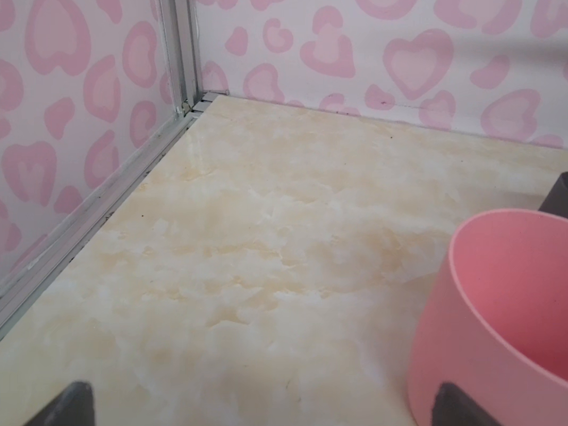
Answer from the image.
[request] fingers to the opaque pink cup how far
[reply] 16.4 cm.
